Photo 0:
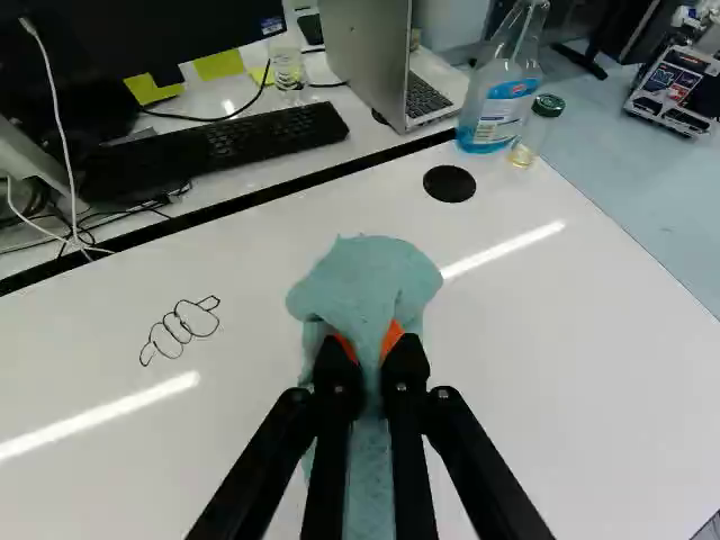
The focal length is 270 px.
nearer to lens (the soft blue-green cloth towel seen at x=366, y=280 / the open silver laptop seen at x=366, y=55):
soft blue-green cloth towel
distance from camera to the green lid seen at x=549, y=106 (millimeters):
399
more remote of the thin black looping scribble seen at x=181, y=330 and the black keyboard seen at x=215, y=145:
black keyboard
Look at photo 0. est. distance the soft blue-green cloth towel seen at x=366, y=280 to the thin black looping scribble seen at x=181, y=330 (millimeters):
312
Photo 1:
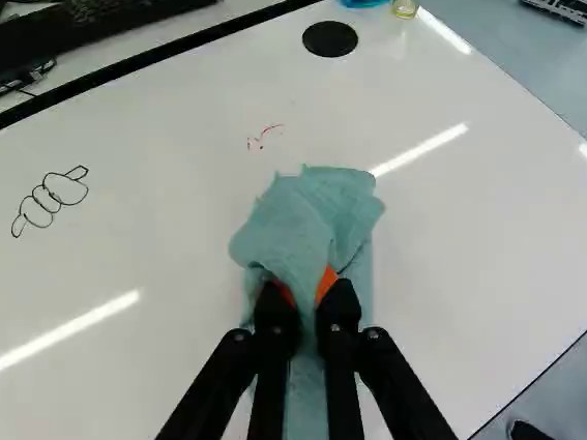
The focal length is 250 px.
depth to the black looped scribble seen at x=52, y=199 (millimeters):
313
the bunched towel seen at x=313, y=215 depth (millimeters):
153
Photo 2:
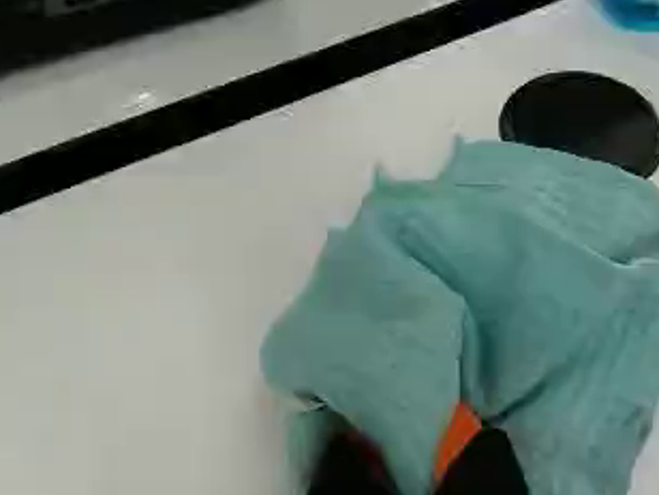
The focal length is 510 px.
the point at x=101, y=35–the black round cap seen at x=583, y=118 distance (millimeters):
286
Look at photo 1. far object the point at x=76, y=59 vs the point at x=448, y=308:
point at x=76, y=59
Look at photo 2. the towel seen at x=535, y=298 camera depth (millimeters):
150
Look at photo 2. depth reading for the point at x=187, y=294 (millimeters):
259
